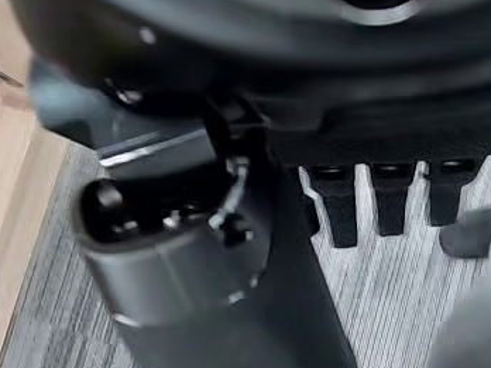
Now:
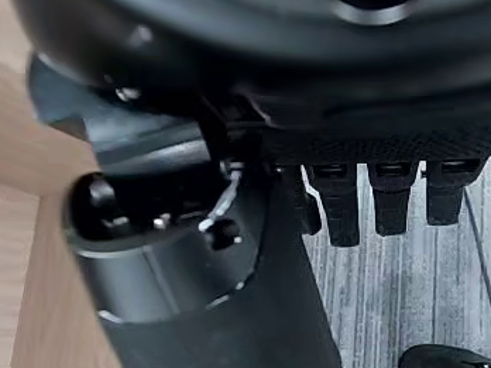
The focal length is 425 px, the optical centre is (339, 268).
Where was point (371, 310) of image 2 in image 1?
hidden
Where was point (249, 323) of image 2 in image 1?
on the gripper
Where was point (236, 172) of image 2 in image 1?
on the gripper
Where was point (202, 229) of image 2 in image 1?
moved
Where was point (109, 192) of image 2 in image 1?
on the gripper
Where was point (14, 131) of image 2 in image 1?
out of view
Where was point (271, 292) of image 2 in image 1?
on the gripper
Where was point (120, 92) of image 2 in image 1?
on the gripper
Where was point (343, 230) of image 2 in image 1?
on the gripper
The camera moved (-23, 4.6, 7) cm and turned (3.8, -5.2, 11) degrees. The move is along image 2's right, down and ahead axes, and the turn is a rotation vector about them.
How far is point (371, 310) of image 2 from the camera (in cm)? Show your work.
In image 1: hidden, so can't triangulate
Depth ~ 62.7 cm
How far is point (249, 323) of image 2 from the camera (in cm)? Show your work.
In image 1: it moves with the camera, so can't triangulate
Depth ~ 6.5 cm
